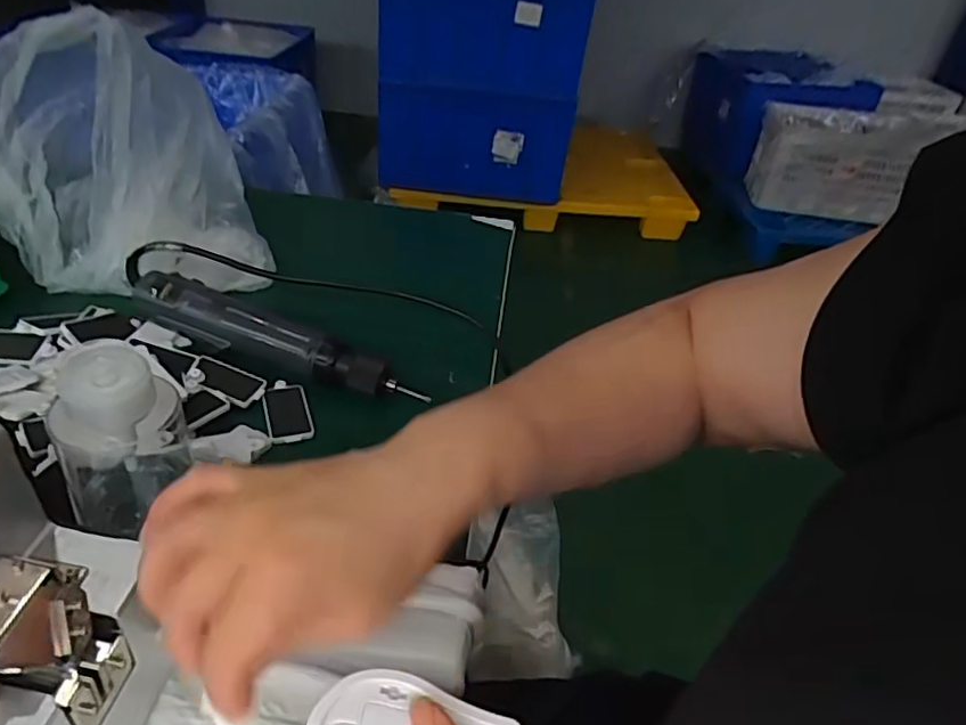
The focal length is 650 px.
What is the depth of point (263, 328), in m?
0.506
